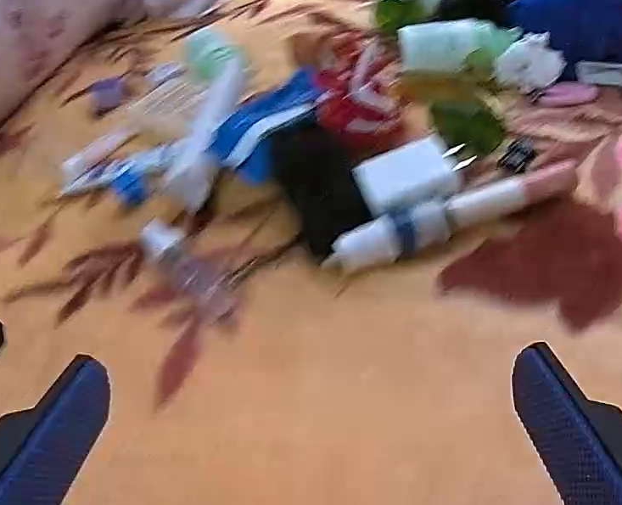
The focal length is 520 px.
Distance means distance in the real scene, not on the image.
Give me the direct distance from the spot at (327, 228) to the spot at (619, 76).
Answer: about 10.2 inches
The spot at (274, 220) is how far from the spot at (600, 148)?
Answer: about 8.4 inches
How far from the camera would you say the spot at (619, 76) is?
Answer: about 13.0 inches
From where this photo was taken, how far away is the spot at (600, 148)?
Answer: about 11.4 inches
